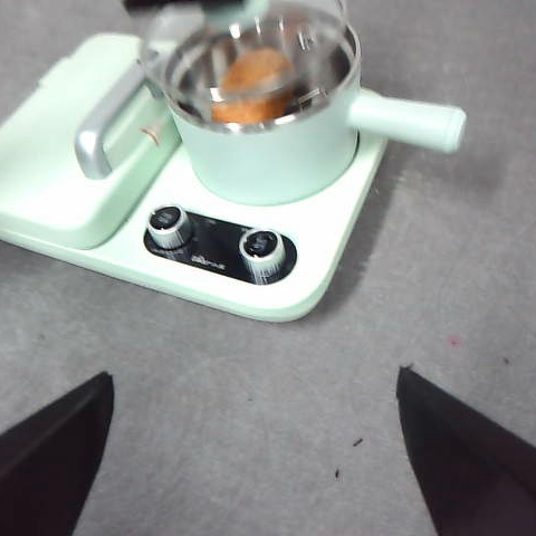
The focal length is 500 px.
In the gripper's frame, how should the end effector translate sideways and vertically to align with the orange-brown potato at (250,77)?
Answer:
Move 0.3 cm to the left and 6.7 cm up.
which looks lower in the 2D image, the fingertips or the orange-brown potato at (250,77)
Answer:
The fingertips are lower in the 2D image.
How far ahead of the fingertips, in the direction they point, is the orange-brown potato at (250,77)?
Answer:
About 30.9 cm along the axis.
